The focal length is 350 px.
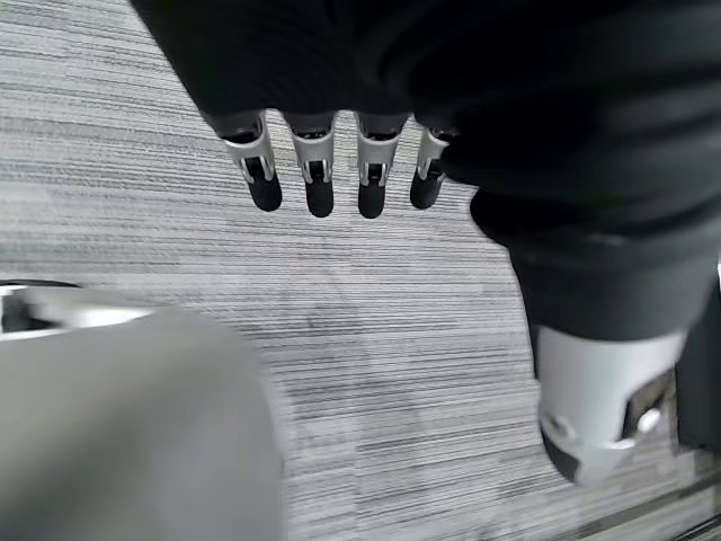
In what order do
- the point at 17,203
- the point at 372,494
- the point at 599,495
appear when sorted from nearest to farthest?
the point at 17,203 < the point at 372,494 < the point at 599,495

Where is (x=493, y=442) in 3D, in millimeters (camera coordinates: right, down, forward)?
(281, 334, 775)

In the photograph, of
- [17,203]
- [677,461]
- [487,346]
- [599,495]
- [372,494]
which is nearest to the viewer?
[17,203]

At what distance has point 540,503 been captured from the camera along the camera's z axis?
807 mm

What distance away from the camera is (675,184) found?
5.2 centimetres

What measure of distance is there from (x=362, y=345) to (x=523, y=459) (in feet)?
1.541

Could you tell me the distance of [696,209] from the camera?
0.171ft

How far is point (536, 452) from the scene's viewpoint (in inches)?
31.88

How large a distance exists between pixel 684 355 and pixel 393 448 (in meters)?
0.899

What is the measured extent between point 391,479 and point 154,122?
77.6cm

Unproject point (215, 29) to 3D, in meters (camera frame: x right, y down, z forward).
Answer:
(-0.027, -0.047, 0.063)

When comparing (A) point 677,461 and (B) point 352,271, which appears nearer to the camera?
(B) point 352,271

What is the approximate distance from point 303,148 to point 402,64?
0.082m

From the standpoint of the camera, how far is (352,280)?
2.247 ft

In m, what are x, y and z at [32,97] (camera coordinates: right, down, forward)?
(-0.514, -0.298, 0.531)

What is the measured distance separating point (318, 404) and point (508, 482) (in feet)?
1.568

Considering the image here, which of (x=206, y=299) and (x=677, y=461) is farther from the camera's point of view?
(x=677, y=461)

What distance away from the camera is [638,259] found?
60 millimetres

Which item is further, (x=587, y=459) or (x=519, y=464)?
(x=519, y=464)

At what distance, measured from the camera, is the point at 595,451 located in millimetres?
91

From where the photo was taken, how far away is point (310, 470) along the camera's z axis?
647 millimetres

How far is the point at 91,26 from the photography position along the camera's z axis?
1.839 feet

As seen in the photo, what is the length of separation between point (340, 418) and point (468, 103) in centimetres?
66.8
